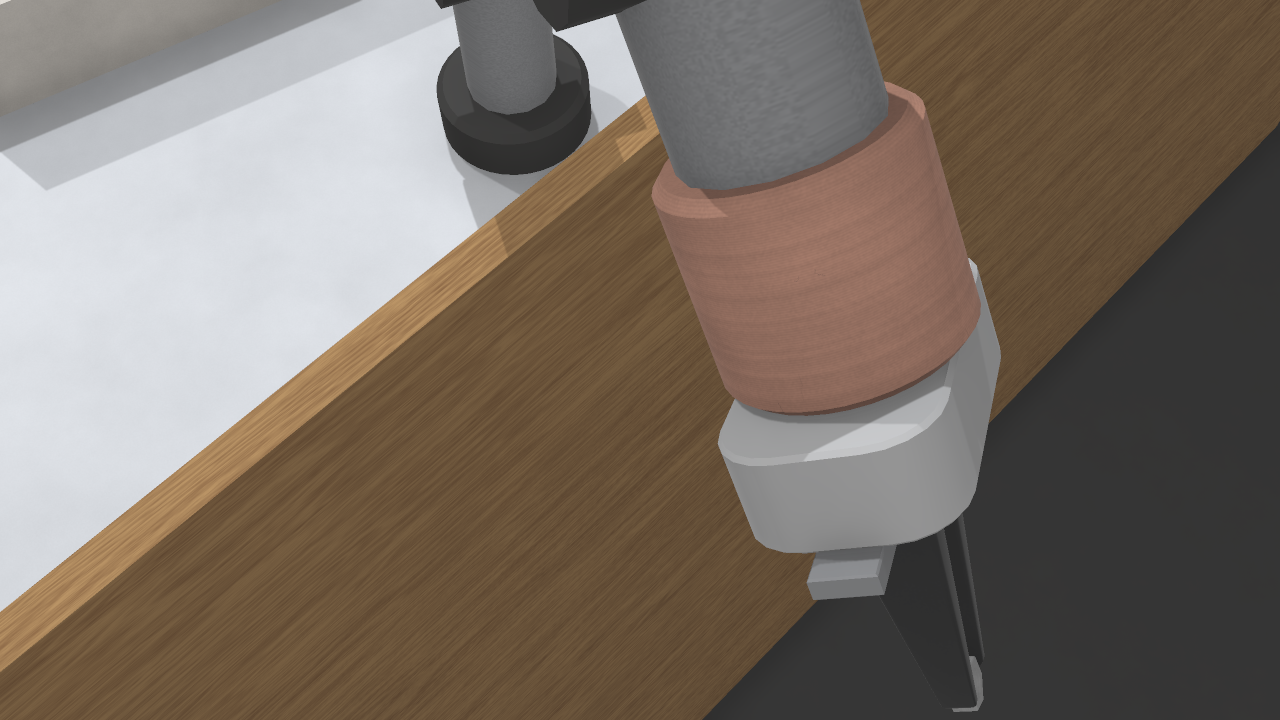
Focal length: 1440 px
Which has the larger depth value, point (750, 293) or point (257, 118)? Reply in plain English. Point (257, 118), it's more distant.
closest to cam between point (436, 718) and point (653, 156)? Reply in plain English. Point (653, 156), it seems.
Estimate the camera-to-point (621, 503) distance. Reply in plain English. 93.6 centimetres.
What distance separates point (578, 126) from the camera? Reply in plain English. 80.3 centimetres from the camera.
